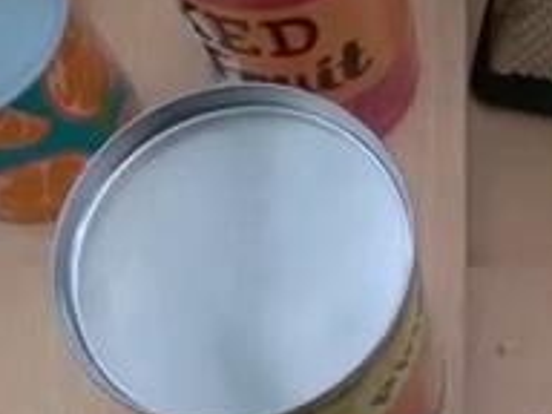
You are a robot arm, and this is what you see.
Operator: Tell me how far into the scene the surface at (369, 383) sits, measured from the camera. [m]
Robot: Somewhere near 0.166 m.
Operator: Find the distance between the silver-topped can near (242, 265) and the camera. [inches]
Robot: Approximately 6.8 in.
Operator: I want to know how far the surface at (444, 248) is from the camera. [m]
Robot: Depth: 0.266 m.
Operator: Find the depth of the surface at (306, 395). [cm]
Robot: I'd estimate 15.8 cm.
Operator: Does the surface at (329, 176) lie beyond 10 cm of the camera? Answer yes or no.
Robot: Yes
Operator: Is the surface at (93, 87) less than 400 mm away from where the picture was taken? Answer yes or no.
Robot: Yes
